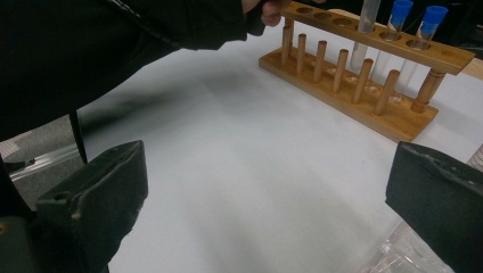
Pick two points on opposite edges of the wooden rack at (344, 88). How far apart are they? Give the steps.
Actual size ≈ 20.0 cm
Edge pixels: (285, 25), (431, 96)
Size in pixels = √((431 - 285)² + (96 - 25)²) = 162 px
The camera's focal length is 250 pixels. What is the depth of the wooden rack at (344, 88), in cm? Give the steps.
Distance from the camera = focal length · actual size / size in pixels = 250 · 20.0 / 162 = 30.9 cm
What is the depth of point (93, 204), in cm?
6.0
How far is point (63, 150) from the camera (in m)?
1.228
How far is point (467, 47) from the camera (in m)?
1.499
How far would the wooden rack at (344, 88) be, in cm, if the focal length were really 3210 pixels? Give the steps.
Distance from the camera = focal length · actual size / size in pixels = 3210 · 20.0 / 162 = 396.3 cm
